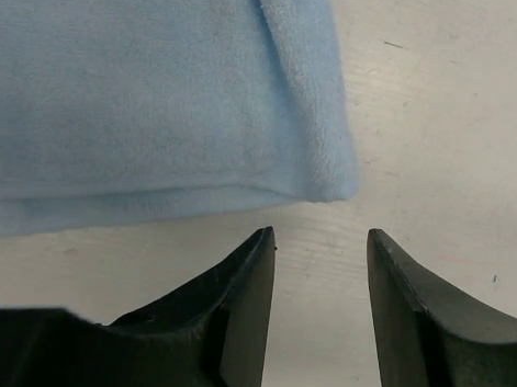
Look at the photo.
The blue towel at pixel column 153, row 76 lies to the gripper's left.
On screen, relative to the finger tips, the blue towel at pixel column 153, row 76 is higher.
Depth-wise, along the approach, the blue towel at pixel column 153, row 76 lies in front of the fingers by 77 millimeters.
